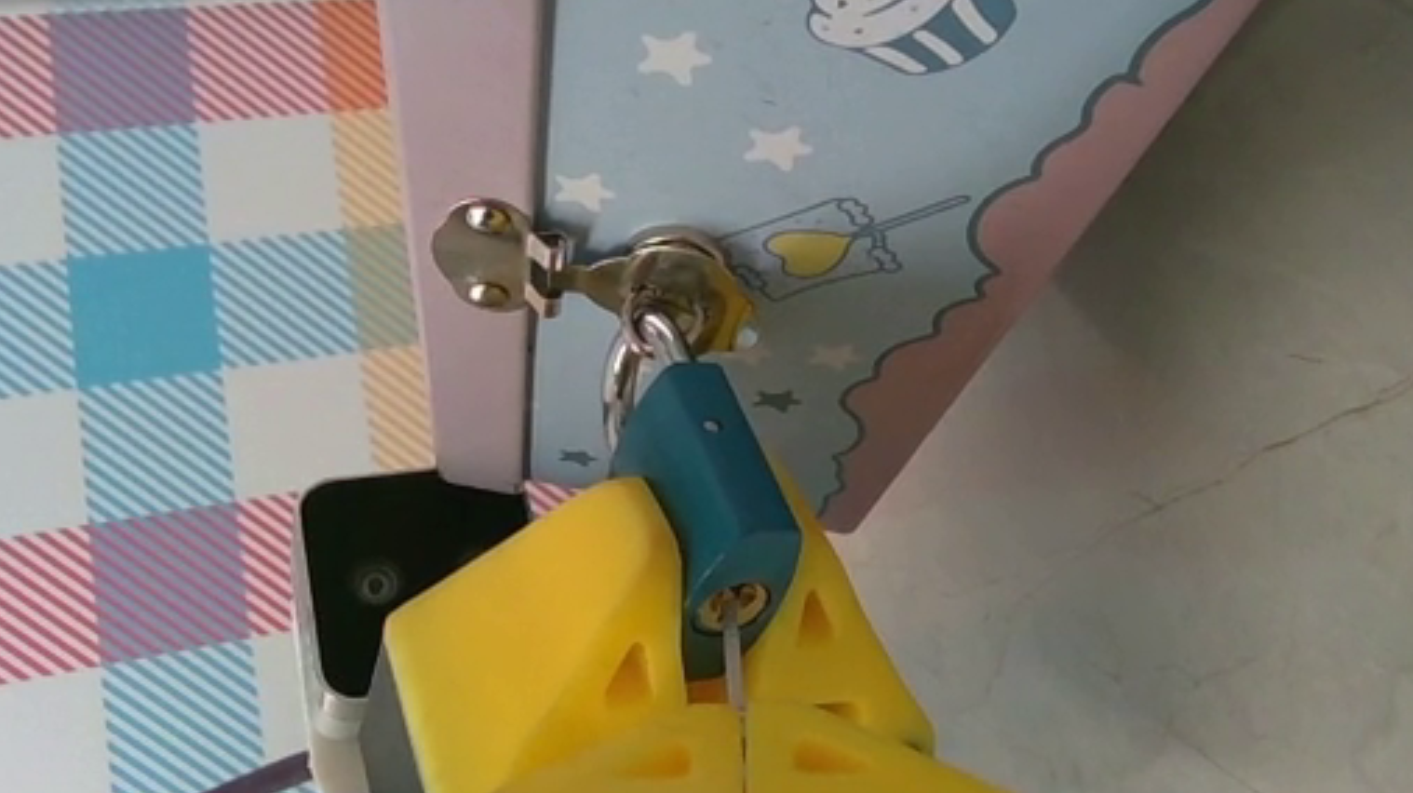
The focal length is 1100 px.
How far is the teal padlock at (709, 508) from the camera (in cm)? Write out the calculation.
True span: about 3.0 cm
Endpoints: (657, 376), (759, 632)
Span in pixels = sqrt((759 - 657)^2 + (632 - 376)^2) = 276 px
Distance from the camera = focal length * true span / span in pixels = 1100 * 3.0 / 276 = 12.0 cm
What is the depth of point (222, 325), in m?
0.731
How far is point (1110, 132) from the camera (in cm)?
11.5
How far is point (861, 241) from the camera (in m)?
0.133
